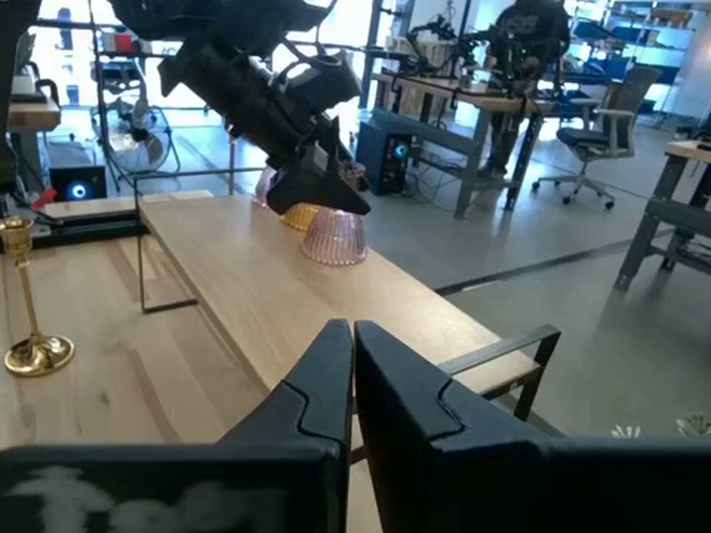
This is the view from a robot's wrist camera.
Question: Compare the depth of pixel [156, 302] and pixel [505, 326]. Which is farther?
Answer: Pixel [505, 326] is the farther one.

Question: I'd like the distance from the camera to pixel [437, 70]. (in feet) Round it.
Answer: About 12 ft from the camera.

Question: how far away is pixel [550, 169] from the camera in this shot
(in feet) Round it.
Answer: Roughly 15 ft from the viewpoint.

